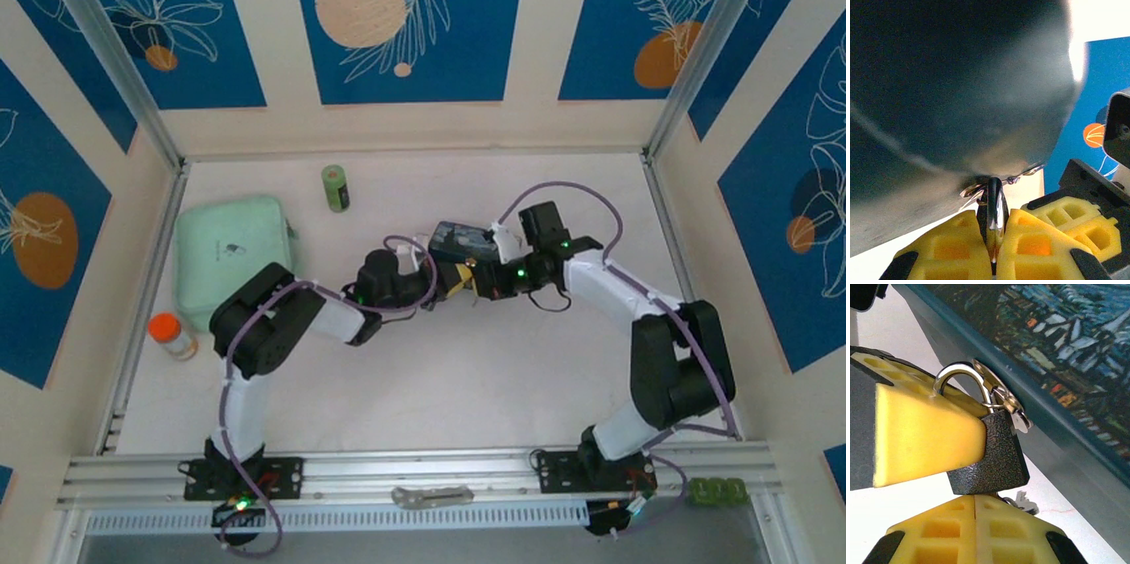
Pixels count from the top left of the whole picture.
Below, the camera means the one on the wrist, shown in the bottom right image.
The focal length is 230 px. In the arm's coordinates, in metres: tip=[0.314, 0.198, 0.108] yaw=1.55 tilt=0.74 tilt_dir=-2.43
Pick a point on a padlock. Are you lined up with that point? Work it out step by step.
Padlock: at (993, 459)
Where the gripper would land, going straight down: (1039, 474)
Gap right in the image: about 0.012 m, ignoring height (the point only appears left of the landing spot because of the viewpoint)
Gap up in the image: about 0.020 m
Image right, in the arm's axes = (cos(yaw), sin(yaw)) = (cos(1.55), sin(1.55)) = (0.021, 1.000)
Image up, in the arm's axes = (-sin(yaw), cos(yaw)) = (-1.000, 0.021)
Move = gap right * image right + gap up * image up = 0.012 * (0.021, 1.000) + 0.020 * (-1.000, 0.021) = (-0.020, 0.012) m
New position = tip + move = (0.314, 0.198) + (-0.020, 0.012) = (0.294, 0.210) m
Distance to move = sqrt((-0.020)^2 + 0.012^2) = 0.023 m
Lined up (within 0.02 m)? 0.023 >= 0.02, so no
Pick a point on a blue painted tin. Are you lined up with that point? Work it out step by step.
Blue painted tin: at (1066, 342)
Where the gripper would land, going straight down: (1039, 474)
Gap right in the image: about 0.038 m
Gap up in the image: about 0.055 m
Image right, in the arm's axes = (cos(yaw), sin(yaw)) = (cos(1.55), sin(1.55)) = (0.021, 1.000)
Image up, in the arm's axes = (-sin(yaw), cos(yaw)) = (-1.000, 0.021)
Move = gap right * image right + gap up * image up = 0.038 * (0.021, 1.000) + 0.055 * (-1.000, 0.021) = (-0.054, 0.039) m
New position = tip + move = (0.314, 0.198) + (-0.054, 0.039) = (0.260, 0.237) m
Distance to move = sqrt((-0.054)^2 + 0.039^2) = 0.067 m
Lined up (within 0.02 m)? 0.067 >= 0.02, so no
